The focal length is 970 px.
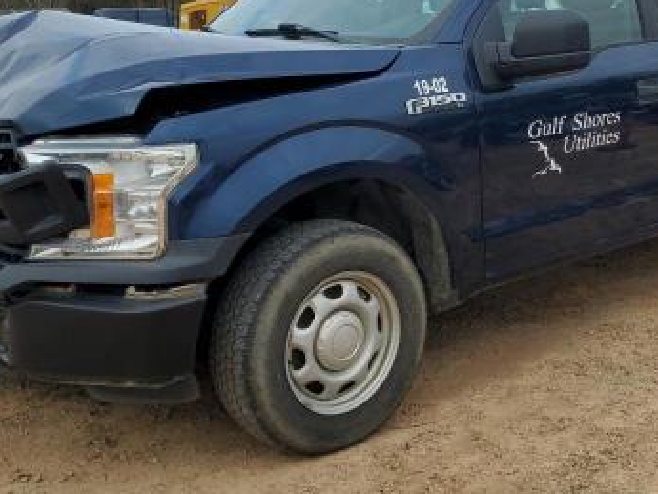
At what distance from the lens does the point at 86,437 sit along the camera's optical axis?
12.1ft

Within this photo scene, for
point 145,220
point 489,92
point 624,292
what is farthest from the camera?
point 624,292

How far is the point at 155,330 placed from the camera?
299 centimetres

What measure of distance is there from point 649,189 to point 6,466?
2.83 metres

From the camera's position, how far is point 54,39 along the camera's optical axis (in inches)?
137

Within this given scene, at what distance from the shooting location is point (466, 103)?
140 inches

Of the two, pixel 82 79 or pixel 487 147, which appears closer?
pixel 82 79

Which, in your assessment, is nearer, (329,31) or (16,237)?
(16,237)

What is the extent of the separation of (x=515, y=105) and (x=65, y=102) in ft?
5.42

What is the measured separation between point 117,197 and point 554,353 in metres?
2.12

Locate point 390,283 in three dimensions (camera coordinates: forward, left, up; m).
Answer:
(3.38, -0.21, -0.13)

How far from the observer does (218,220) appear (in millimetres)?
3032

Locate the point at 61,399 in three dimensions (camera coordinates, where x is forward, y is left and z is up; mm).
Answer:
(4022, 1044, -596)

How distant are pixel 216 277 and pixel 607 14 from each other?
226 centimetres

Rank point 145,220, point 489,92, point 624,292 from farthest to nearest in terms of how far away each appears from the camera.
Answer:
point 624,292 → point 489,92 → point 145,220

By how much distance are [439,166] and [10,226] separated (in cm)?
145

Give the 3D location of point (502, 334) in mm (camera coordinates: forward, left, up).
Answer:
(4503, -812, -412)

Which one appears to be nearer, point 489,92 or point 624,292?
point 489,92

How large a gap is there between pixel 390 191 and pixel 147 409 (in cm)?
128

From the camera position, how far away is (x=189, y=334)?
120 inches

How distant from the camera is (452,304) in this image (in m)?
3.74

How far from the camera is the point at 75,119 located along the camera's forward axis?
305 cm

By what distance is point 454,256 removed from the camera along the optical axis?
11.9ft
